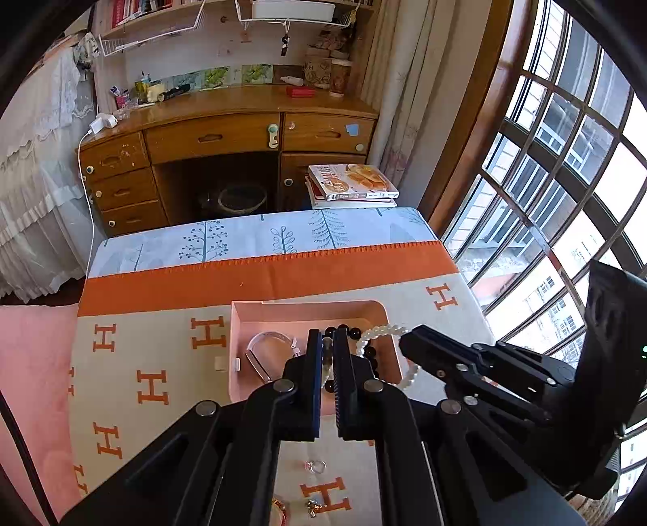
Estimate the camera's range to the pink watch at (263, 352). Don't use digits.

Twenty-eight centimetres

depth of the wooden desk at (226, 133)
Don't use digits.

Seventy centimetres

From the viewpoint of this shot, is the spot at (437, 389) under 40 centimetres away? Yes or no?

Yes

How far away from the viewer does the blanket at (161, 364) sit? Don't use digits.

Twenty-five centimetres

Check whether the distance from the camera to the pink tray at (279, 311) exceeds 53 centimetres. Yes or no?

No

